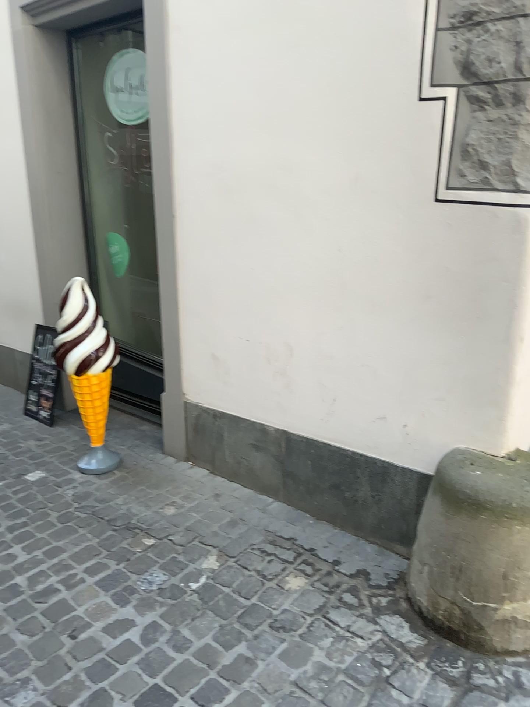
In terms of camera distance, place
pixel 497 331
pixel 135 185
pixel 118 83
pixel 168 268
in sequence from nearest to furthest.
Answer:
pixel 497 331 < pixel 168 268 < pixel 118 83 < pixel 135 185

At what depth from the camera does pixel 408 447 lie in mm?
1970

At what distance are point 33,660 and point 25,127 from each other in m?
2.85

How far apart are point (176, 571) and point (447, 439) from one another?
3.44 feet

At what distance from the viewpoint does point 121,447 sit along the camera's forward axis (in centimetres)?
317

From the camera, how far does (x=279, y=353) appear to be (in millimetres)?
2314

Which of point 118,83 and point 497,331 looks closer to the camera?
point 497,331

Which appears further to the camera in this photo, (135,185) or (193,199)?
(135,185)

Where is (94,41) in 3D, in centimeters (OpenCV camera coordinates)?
(-98, -176, 334)

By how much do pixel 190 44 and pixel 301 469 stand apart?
1727 millimetres

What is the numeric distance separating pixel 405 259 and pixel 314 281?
1.24 feet

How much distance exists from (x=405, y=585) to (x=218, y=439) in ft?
3.64

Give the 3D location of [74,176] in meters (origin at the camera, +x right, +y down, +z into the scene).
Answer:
(-1.15, -1.04, 3.52)

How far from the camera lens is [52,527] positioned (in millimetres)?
2434

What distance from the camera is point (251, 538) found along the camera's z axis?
225cm

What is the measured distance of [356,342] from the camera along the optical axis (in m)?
2.04

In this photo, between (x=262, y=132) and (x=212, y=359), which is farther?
(x=212, y=359)

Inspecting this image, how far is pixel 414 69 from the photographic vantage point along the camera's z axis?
1.68m

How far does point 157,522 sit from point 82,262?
1936 mm

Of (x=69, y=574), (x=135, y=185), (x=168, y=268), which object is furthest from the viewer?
(x=135, y=185)

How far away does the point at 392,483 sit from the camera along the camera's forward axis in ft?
6.69

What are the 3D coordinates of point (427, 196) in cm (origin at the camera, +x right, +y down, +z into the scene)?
(48, -46, 174)

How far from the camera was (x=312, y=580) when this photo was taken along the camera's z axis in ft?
6.54
